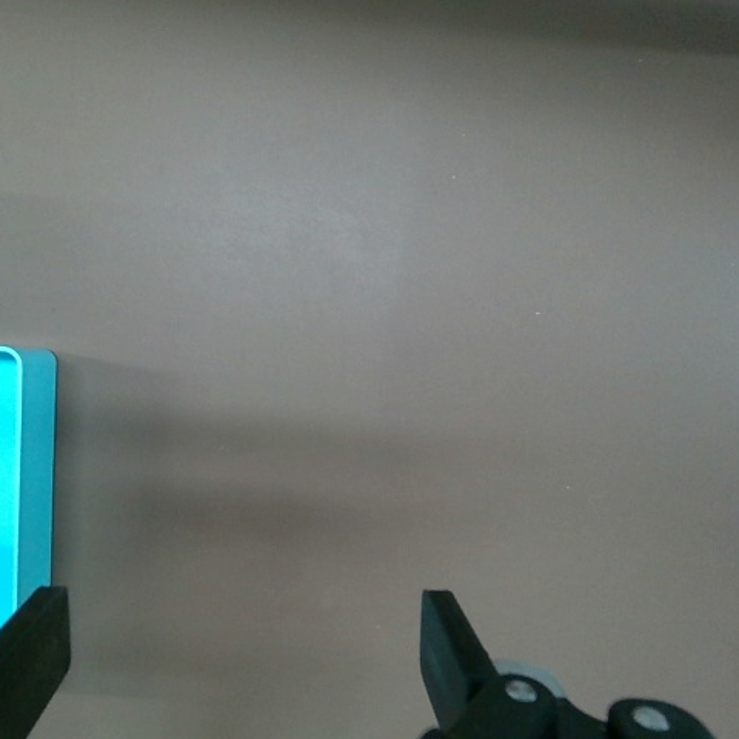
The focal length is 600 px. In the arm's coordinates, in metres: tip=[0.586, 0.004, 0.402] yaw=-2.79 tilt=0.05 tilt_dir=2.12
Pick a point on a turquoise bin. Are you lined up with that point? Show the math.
Turquoise bin: pixel (36, 464)
Spot straight below the gripper: (270, 384)
Offset right in the picture ≈ -0.203 m
Offset up in the picture ≈ -0.057 m
Picture right, in the arm's axes = (cos(yaw), sin(yaw)) = (cos(-2.79), sin(-2.79)) = (-0.939, -0.344)
Picture up, in the arm's axes = (-sin(yaw), cos(yaw)) = (0.344, -0.939)
Move = offset right × picture right + offset up × picture up = -0.203 × (-0.939, -0.344) + (-0.057) × (0.344, -0.939) = (0.171, 0.123) m
Target = tip + move = (0.586, 0.004) + (0.171, 0.123) = (0.757, 0.127) m
Distance to move = √(0.171² + 0.123²) = 0.211 m
Lined up (within 0.02 m)? 0.211 ≥ 0.02, so no
